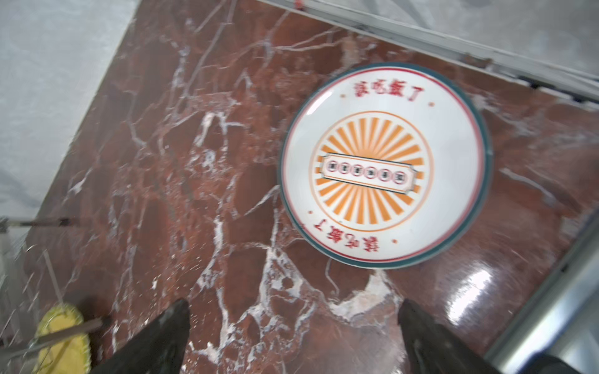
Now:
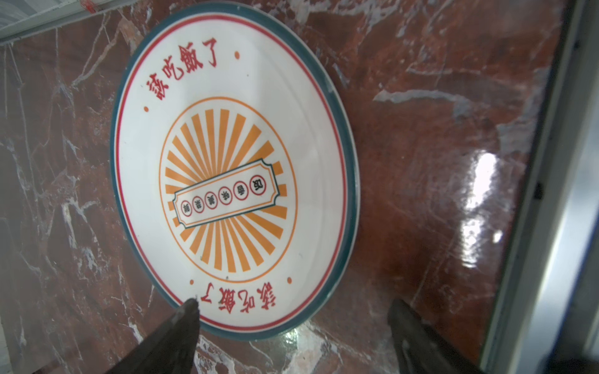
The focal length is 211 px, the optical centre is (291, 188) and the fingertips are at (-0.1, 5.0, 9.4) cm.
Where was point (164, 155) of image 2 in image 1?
[335, 127]
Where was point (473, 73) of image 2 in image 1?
[562, 186]
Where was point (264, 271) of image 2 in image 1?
[374, 229]
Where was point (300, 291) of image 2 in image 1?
[401, 250]
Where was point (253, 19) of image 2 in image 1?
[458, 95]
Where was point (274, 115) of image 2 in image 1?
[435, 146]
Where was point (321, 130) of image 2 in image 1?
[466, 170]
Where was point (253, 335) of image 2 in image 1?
[352, 261]
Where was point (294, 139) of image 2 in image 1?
[442, 165]
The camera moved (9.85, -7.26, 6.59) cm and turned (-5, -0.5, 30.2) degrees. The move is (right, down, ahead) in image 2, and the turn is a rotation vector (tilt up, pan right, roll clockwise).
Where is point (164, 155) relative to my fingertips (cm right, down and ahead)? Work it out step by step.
Match in image 1: (335, 127)
Lens distortion: small
Corrected for the turn = (335, 127) rotated by (5, 0.5, -30.2) degrees = (296, 92)
Shift in x = 296 - 164 = 132 px
Pixels from centre = 296 - 291 = 5 px
Depth = (focal length * move right - pixels from centre * move ahead) / shift = (211 * 9.85 - 5 * 6.59) / 132 = (2078.35 - 32.95) / 132 = 2045.4 / 132 = 15.5 cm
Right of the camera = (x - centre x) * depth / focal length = (164 - 291) * 15.5 / 211 = -9.3 cm
Down from the camera = (y - centre y) * depth / focal length = (155 - 188) * 15.5 / 211 = -2.4 cm
Offset = (right, down, depth) - fingertips = (-9.3, -2.4, 15.5) - (-0.1, 5.0, 9.4) = (-9.2, -7.4, 6.1) cm
Would the fingertips close on that exact spot? no
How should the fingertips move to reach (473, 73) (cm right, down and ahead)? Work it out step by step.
Match in image 1: (562, 186)
Lens distortion: small
Corrected for the turn = (562, 186) rotated by (5, 0.5, -30.2) degrees = (532, 25)
Shift in x = 532 - 473 = 59 px
Pixels from centre = 532 - 291 = 241 px
Depth = (focal length * move right - pixels from centre * move ahead) / shift = (211 * 9.85 - 241 * 6.59) / 59 = (2078.35 - 1588.19) / 59 = 490.16 / 59 = 8.3 cm
Right of the camera ≈ 7.2 cm
Down from the camera ≈ -4.3 cm
Offset = (right, down, depth) - fingertips = (7.2, -4.3, 8.3) - (-0.1, 5.0, 9.4) = (7.3, -9.3, -1.1) cm
Would the fingertips close on that exact spot? no
